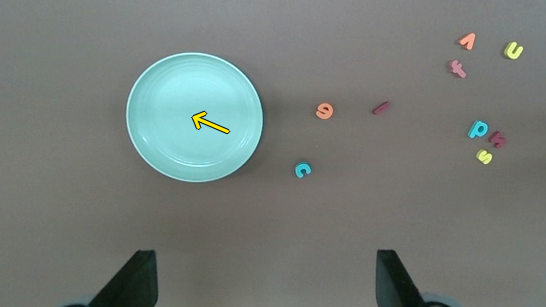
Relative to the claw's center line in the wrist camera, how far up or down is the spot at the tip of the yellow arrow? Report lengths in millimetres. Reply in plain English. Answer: From the hand camera's perspective, the spot at the tip of the yellow arrow is offset from the gripper centerline by 26 millimeters up.
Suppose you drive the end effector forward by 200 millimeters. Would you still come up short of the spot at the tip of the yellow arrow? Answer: yes
